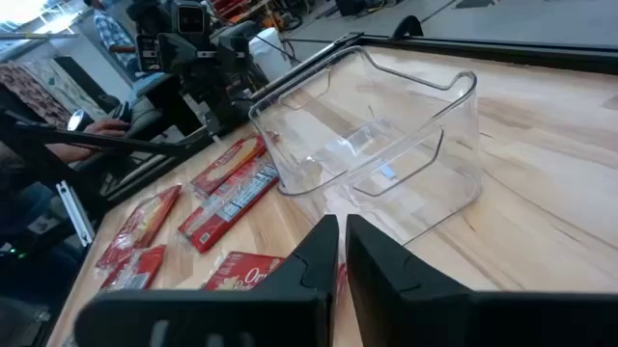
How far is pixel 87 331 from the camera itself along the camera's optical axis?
1.38 inches

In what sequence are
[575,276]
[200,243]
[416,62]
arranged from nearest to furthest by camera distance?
[575,276] < [200,243] < [416,62]

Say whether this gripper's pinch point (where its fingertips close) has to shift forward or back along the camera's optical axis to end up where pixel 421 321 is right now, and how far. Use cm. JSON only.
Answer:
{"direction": "back", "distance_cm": 5.4}

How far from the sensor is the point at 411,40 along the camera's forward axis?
0.606 meters

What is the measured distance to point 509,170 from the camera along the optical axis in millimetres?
258

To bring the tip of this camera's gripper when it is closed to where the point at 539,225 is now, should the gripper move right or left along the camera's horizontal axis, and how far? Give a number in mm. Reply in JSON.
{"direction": "right", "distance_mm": 143}

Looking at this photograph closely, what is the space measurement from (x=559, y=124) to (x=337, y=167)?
224 millimetres

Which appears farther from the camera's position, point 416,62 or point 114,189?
point 114,189

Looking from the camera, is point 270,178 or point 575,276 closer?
point 575,276

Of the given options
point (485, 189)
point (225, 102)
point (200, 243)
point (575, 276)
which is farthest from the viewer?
point (225, 102)

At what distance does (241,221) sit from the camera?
40.9cm

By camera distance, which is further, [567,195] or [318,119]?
[318,119]

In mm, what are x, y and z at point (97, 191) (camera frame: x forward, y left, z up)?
(716, 491, -38)

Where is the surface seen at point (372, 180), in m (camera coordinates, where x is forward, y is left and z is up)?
(0.333, -0.066, -0.006)

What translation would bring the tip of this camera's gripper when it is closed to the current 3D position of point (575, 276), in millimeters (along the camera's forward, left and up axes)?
(64, -138, -38)

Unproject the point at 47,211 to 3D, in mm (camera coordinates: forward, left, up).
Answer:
(709, 600, -85)

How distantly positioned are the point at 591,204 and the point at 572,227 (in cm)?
2.2

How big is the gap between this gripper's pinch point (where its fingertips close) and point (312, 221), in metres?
0.227

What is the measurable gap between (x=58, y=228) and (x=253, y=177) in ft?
1.789

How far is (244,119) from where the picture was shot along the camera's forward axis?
74.9 centimetres

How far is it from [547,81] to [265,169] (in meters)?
0.372

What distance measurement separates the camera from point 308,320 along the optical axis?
0.036 meters

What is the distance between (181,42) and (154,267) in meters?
0.368

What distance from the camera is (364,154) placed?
386 mm

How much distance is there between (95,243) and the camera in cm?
61.1

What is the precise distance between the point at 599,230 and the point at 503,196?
6.2 centimetres

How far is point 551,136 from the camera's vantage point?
0.864 feet
